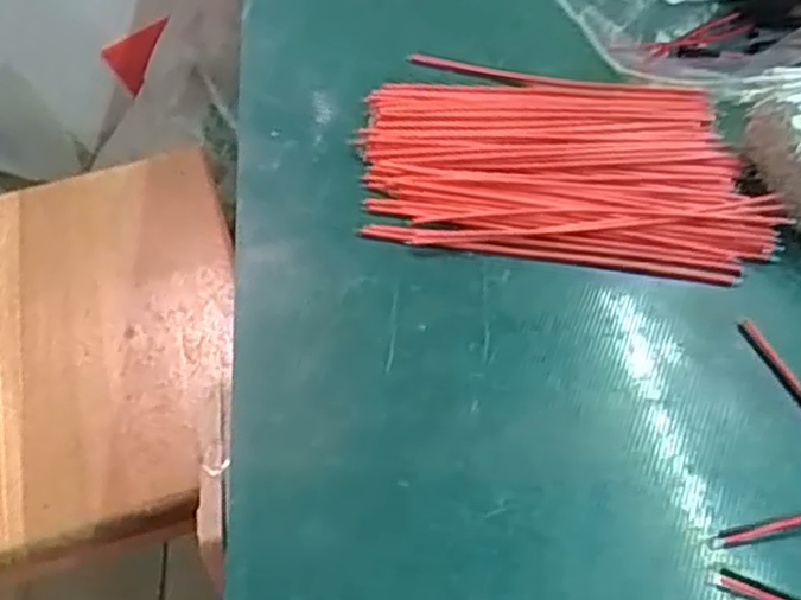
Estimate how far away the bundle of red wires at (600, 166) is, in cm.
38.9
